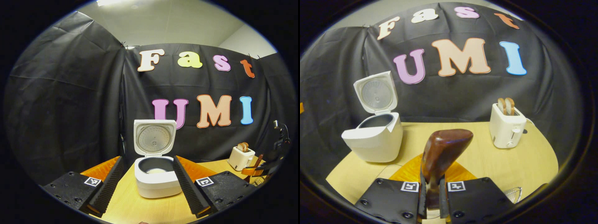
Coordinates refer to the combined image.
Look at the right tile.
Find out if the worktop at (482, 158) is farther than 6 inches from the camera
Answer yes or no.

Yes.

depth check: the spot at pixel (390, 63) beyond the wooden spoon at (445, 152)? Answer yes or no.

Yes.

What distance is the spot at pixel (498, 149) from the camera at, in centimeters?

About 40.3 centimeters.

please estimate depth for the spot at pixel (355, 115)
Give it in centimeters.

About 60.5 centimeters.

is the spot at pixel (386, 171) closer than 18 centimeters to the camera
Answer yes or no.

No.

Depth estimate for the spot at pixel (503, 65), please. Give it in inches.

About 22.1 inches.

